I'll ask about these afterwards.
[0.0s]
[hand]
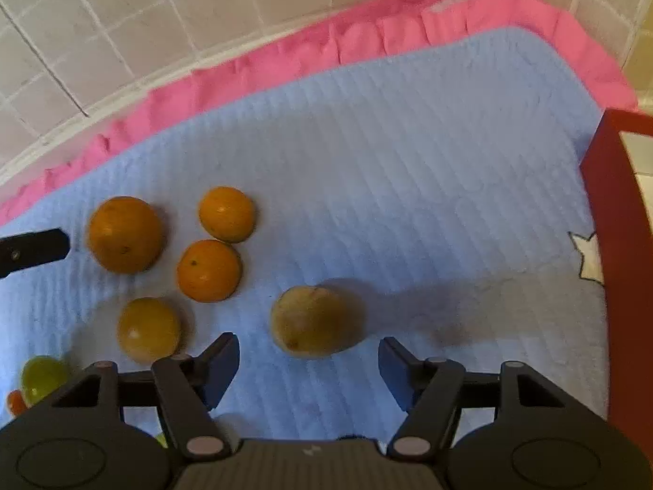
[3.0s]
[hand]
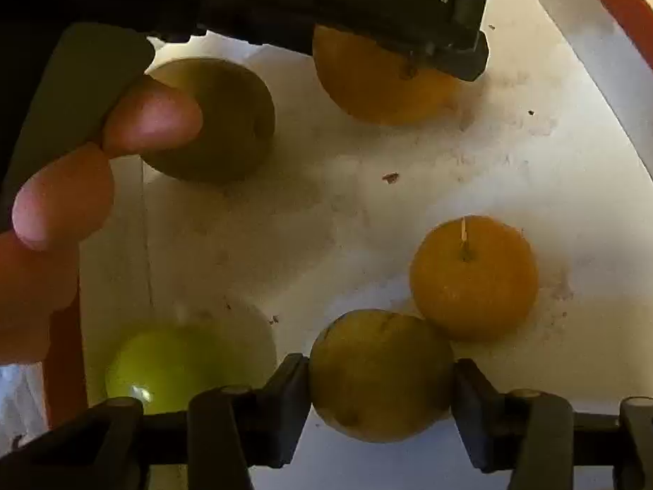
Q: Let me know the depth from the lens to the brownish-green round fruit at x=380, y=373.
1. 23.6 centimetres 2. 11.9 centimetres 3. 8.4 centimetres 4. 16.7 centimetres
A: 2
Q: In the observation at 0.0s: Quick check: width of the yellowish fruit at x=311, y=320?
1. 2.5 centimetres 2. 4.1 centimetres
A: 2
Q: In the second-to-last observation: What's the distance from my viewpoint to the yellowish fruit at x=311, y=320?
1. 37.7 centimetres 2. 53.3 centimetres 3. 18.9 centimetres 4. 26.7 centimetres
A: 3
